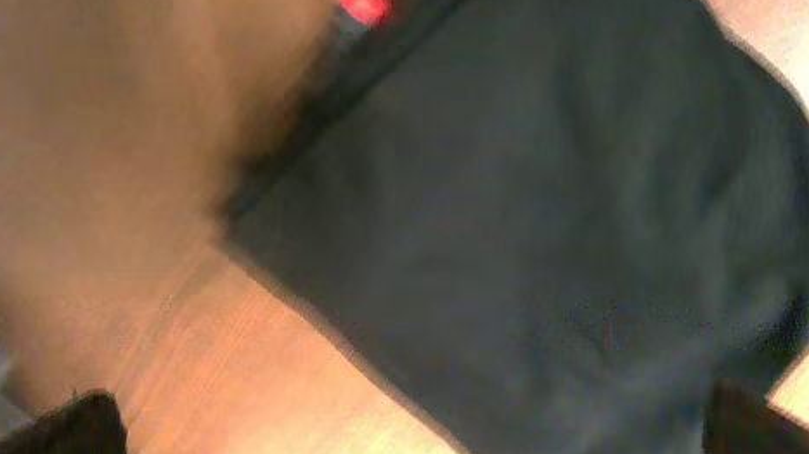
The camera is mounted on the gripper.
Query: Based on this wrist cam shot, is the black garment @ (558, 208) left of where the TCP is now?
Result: No
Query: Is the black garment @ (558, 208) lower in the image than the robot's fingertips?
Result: No.
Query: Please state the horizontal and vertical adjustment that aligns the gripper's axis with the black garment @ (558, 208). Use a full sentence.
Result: It's 73 millimeters right and 28 millimeters down in the gripper's frame.
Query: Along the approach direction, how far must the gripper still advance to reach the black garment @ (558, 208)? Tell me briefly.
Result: Roughly 154 millimeters.
